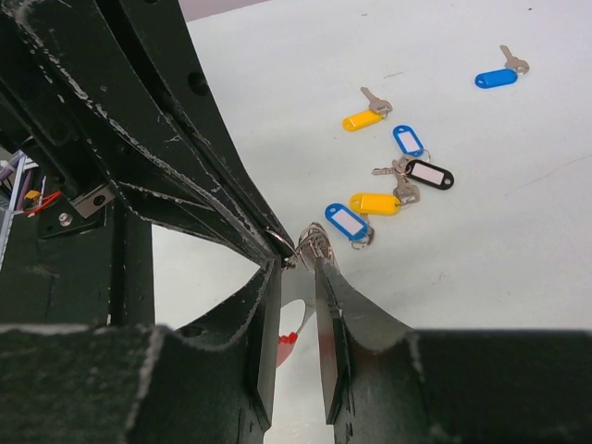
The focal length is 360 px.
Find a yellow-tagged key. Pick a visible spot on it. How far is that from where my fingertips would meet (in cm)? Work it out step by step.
Where the fingertips would meet: pixel (297, 265), depth: about 14.9 cm
Yellow-tagged key: pixel (364, 203), depth: about 35.2 cm
Forward = object depth - fingertip depth = 35.2 - 14.9 = 20.3 cm
Right of the fingertips: about 6.4 cm
Down from the fingertips: about -3.6 cm
Straight-line distance = sqrt(forward^2 + right^2 + down^2) = sqrt(20.3^2 + 6.4^2 + (-3.6)^2) = 21.6 cm
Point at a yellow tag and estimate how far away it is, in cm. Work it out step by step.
Location: (366, 117)
Edges: (343, 127), (378, 113)
Apparent size = sqrt((378 - 343)^2 + (127 - 113)^2) = 38 px
Real size: about 4.3 cm
Distance = focal length * real size / apparent size = 360 * 4.3 / 38 = 40.7 cm
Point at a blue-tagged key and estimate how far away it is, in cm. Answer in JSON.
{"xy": [346, 221], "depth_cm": 34.6}
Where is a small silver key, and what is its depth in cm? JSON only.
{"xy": [514, 64], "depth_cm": 42.8}
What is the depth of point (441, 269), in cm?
31.5
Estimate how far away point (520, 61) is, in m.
0.429
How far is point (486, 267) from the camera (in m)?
0.311
